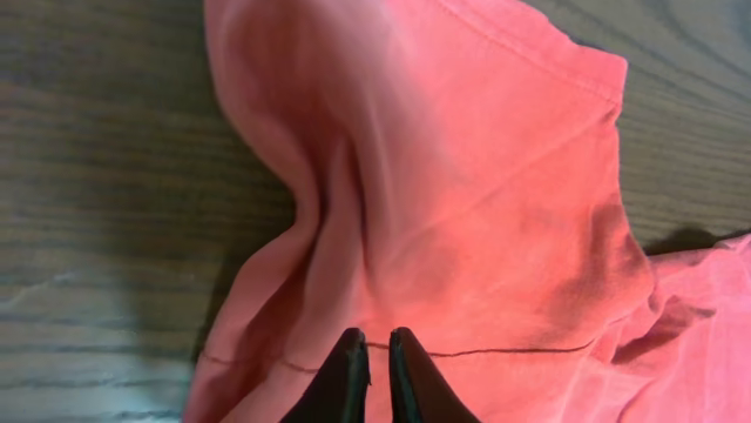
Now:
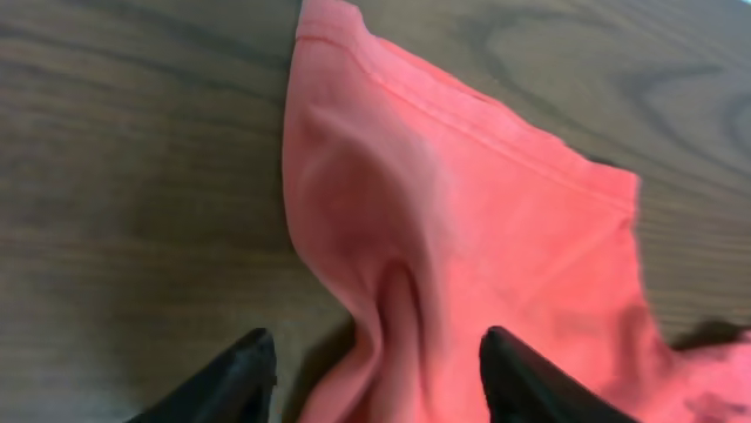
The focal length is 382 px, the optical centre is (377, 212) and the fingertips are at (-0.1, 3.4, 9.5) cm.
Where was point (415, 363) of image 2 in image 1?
[358, 239]
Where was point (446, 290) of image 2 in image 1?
[397, 166]
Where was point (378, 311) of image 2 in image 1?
[315, 181]
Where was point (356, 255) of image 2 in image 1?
[288, 115]
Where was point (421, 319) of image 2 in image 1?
[363, 192]
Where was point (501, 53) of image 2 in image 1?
out of view
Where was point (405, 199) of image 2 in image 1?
[345, 49]
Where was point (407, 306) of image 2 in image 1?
[346, 176]
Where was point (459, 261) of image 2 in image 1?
[412, 136]
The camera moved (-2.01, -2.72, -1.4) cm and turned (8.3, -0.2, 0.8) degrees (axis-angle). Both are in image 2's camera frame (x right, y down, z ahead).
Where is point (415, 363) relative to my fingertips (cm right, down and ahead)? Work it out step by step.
In image 1: (358, 239)
Lens distortion: small
Without the rotation = (358, 239) rotated by (-8.3, 0.2, -0.8) degrees = (360, 296)
Disparity in y = 296 − 363 = -67 px
Pixels from centre = 296 − 212 = 84 px
Depth = (focal length × move down − pixels from centre × move ahead) / disparity = (382 × (-2.72) − 84 × (-1.4)) / (-67) = (-1039.04 − (-117.6)) / (-67) = -921.44 / (-67) = 13.8 cm
Right of the camera = (x − centre x) × depth / focal length = (415 − 377) × 13.8 / 382 = 1.4 cm
Down from the camera = (y − centre y) × depth / focal length = (363 − 212) × 13.8 / 382 = 5.5 cm
Offset = (right, down, depth) − fingertips = (1.4, 5.5, 13.8) − (-0.1, 3.4, 9.5) = (1.5, 2.1, 4.3) cm
If I closed now, would that point be between the fingertips? no
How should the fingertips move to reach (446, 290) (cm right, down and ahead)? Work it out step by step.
In image 1: (397, 166)
Lens distortion: small
Without the rotation = (397, 166) rotated by (-8.3, 0.2, -0.8) degrees = (398, 221)
Disparity in y = 221 − 290 = -69 px
Pixels from centre = 221 − 212 = 9 px
Depth = (focal length × move down − pixels from centre × move ahead) / disparity = (382 × (-2.72) − 9 × (-1.4)) / (-69) = (-1039.04 − (-12.6)) / (-69) = -1026.44 / (-69) = 14.9 cm
Right of the camera = (x − centre x) × depth / focal length = (446 − 377) × 14.9 / 382 = 2.7 cm
Down from the camera = (y − centre y) × depth / focal length = (290 − 212) × 14.9 / 382 = 3.0 cm
Offset = (right, down, depth) − fingertips = (2.7, 3.0, 14.9) − (-0.1, 3.4, 9.5) = (2.8, -0.4, 5.4) cm
If I closed now, would that point be between the fingertips? no
